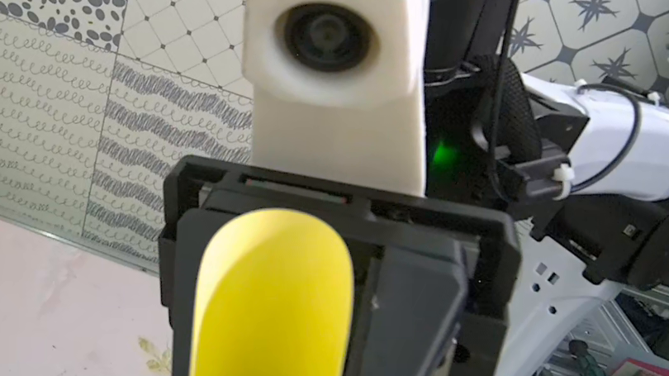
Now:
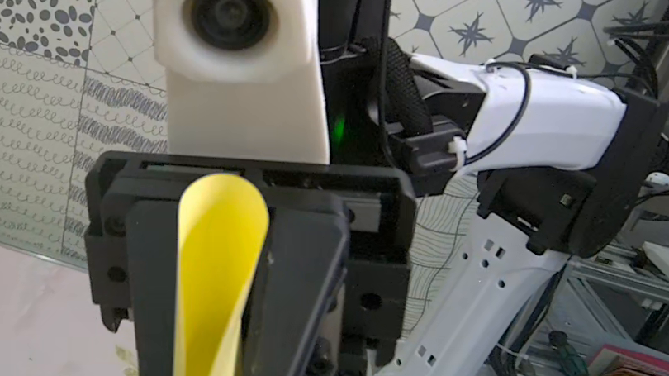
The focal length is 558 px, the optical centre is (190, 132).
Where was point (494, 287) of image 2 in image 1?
[544, 313]
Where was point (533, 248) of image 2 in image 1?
[590, 276]
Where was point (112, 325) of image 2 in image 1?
moved
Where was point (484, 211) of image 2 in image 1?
[538, 233]
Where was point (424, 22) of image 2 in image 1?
hidden
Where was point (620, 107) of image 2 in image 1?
out of view
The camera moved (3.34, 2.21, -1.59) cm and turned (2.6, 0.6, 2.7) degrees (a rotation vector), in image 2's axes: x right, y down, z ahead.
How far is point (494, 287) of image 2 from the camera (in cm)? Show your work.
In image 1: (544, 313)
Lens distortion: small, but non-square pixels can throw off triangulation
Depth by eye ≈ 45.3 cm
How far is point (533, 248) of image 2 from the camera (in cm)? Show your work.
In image 1: (590, 276)
Lens distortion: small, but non-square pixels can throw off triangulation
Depth by eye ≈ 43.3 cm
